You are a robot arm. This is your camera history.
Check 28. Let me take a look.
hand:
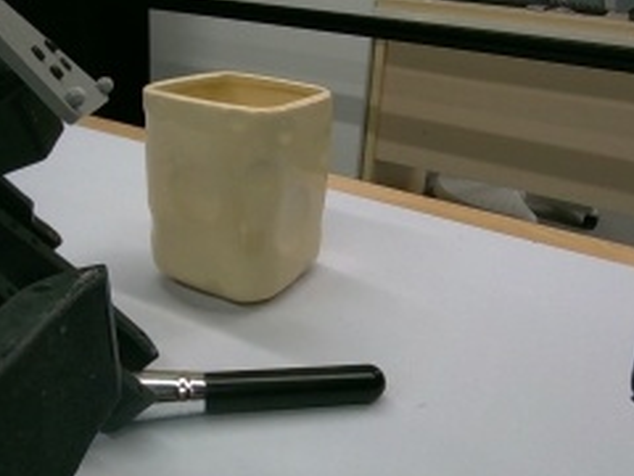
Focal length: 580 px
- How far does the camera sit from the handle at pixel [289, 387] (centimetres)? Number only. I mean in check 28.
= 24.1
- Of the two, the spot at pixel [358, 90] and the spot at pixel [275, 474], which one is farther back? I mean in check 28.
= spot at pixel [358, 90]
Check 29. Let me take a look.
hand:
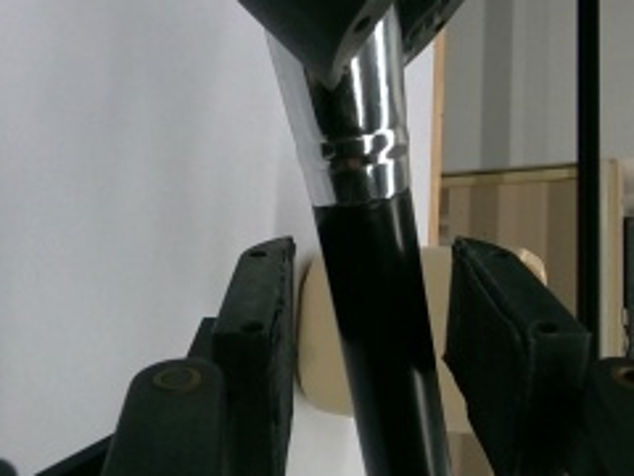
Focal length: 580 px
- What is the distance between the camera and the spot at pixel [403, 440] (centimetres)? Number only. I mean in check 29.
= 8.6
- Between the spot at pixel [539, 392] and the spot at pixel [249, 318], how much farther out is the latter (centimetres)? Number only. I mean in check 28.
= 4.3
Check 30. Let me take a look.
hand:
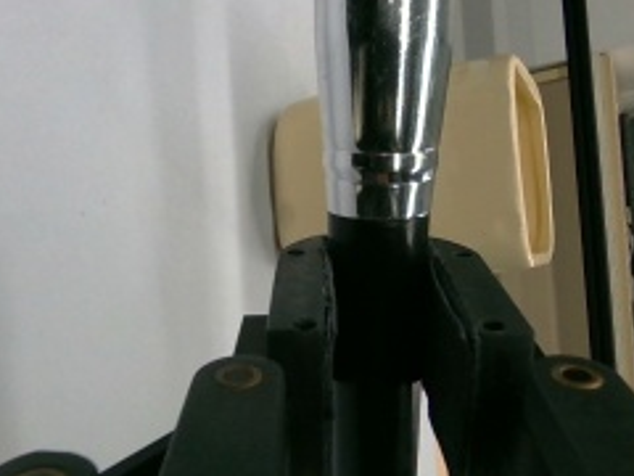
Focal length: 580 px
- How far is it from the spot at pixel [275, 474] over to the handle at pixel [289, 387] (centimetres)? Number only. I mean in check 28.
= 3.8
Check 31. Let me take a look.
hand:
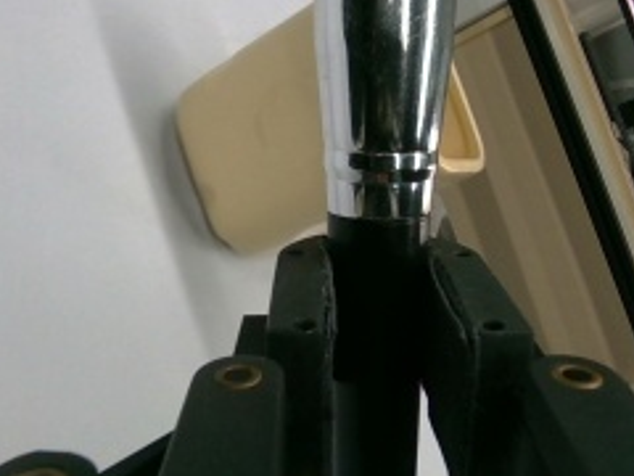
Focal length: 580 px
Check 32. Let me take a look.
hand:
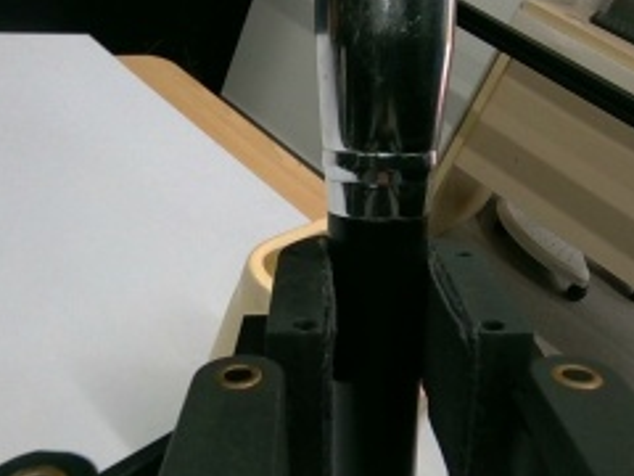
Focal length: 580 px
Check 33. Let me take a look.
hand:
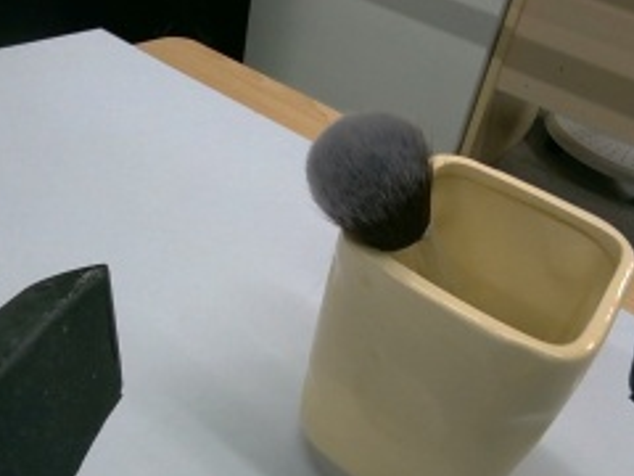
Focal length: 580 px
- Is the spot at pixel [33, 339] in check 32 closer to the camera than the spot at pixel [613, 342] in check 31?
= yes
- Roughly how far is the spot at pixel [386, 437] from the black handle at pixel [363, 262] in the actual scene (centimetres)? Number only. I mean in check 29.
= 2.8
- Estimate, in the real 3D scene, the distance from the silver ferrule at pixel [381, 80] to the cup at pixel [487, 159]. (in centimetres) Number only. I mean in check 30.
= 14.0
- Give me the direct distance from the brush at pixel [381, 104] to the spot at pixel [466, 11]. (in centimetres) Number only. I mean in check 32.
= 109.4
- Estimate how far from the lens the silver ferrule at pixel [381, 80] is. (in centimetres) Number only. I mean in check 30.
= 7.9
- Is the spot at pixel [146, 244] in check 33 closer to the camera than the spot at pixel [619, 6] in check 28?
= yes
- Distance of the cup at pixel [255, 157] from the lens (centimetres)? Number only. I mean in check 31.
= 23.4
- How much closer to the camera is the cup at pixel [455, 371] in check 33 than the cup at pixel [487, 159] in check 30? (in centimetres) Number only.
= 4.6
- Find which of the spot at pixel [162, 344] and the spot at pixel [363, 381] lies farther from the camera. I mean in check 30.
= spot at pixel [162, 344]
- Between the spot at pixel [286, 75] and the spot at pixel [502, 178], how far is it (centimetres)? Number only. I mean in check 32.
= 71.7
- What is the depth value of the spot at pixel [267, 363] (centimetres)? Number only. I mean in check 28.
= 27.3
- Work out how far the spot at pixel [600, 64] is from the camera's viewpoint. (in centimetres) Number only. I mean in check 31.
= 187.7
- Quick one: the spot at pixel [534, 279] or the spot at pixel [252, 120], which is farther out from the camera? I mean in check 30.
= spot at pixel [534, 279]
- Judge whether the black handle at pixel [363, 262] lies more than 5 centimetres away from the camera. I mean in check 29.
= yes
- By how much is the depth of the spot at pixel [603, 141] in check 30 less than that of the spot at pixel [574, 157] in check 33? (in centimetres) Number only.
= 60.3
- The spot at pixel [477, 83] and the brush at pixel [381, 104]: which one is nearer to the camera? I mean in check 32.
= brush at pixel [381, 104]
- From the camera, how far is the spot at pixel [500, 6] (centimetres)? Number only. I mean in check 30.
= 140.8
